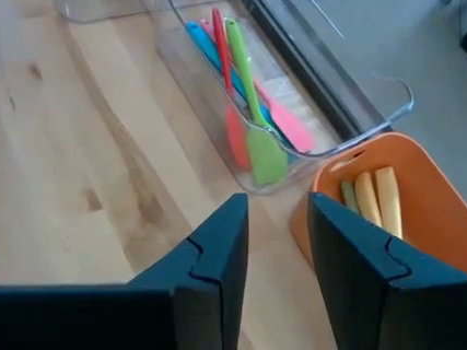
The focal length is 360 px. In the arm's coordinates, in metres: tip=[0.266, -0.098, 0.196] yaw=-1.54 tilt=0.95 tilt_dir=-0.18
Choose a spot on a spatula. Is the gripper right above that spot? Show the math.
Spatula: at (268, 156)
Spot straight below the gripper: (189, 310)
Offset right in the picture ~ 0.066 m
Offset up in the picture ~ 0.146 m
Picture right, in the arm's axes = (cos(yaw), sin(yaw)) = (cos(-1.54), sin(-1.54)) = (0.031, -1.000)
Picture up, in the arm's axes = (-sin(yaw), cos(yaw)) = (1.000, 0.031)
Move = offset right * picture right + offset up * picture up = 0.066 * (0.031, -1.000) + 0.146 * (1.000, 0.031) = (0.148, -0.061) m
Target = tip + move = (0.266, -0.098) + (0.148, -0.061) = (0.414, -0.159) m
Distance to move = sqrt(0.148**2 + (-0.061)**2) = 0.160 m
Lined up (within 0.02 m)? 0.160 >= 0.02, so no
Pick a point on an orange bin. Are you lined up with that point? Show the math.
Orange bin: at (445, 231)
Spot straight below the gripper: (189, 310)
Offset right in the picture ~ 0.237 m
Offset up in the picture ~ 0.076 m
Picture right, in the arm's axes = (cos(yaw), sin(yaw)) = (cos(-1.54), sin(-1.54)) = (0.031, -1.000)
Picture up, in the arm's axes = (-sin(yaw), cos(yaw)) = (1.000, 0.031)
Move = offset right * picture right + offset up * picture up = 0.237 * (0.031, -1.000) + 0.076 * (1.000, 0.031) = (0.083, -0.235) m
Target = tip + move = (0.266, -0.098) + (0.083, -0.235) = (0.349, -0.333) m
Distance to move = sqrt(0.083**2 + (-0.235)**2) = 0.249 m
Lined up (within 0.02 m)? 0.249 >= 0.02, so no
